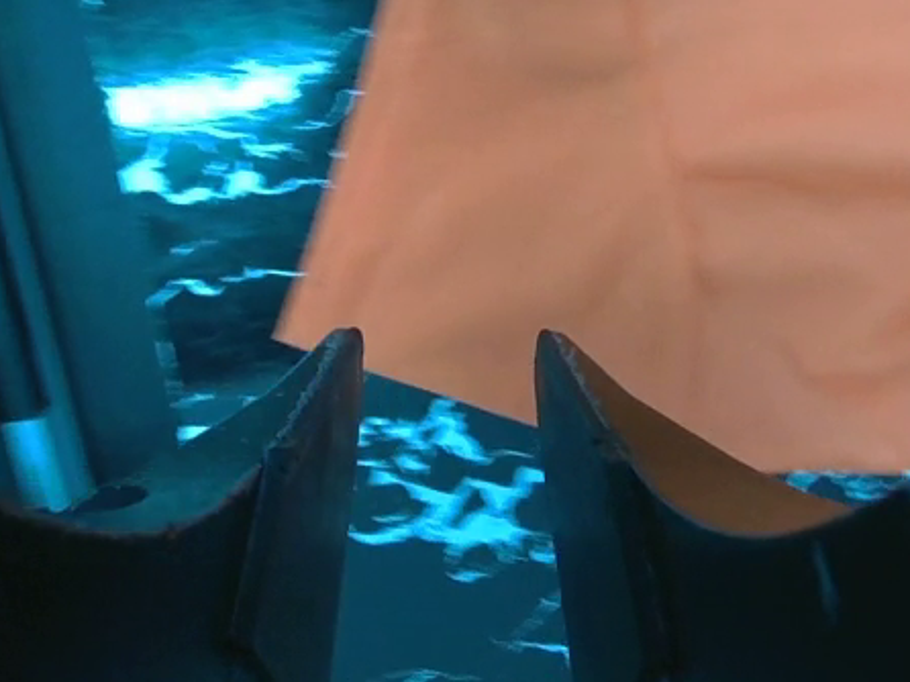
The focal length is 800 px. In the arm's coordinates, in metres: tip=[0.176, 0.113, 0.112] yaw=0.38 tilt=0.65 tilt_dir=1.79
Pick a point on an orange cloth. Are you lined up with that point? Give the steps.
Orange cloth: pixel (747, 123)
Where the gripper would land if lowered straight down: (408, 233)
Offset right in the picture ~ 0.108 m
Offset up in the picture ~ 0.033 m
Picture right, in the arm's axes = (cos(yaw), sin(yaw)) = (cos(0.38), sin(0.38)) = (0.929, 0.371)
Picture up, in the arm's axes = (-sin(yaw), cos(yaw)) = (-0.371, 0.929)
Move = offset right * picture right + offset up * picture up = 0.108 * (0.929, 0.371) + 0.033 * (-0.371, 0.929) = (0.088, 0.071) m
Goal = tip + move = (0.176, 0.113) + (0.088, 0.071) = (0.264, 0.184) m
Length of the move = sqrt(0.088**2 + 0.071**2) = 0.113 m
Lined up (within 0.02 m)? 0.113 >= 0.02, so no
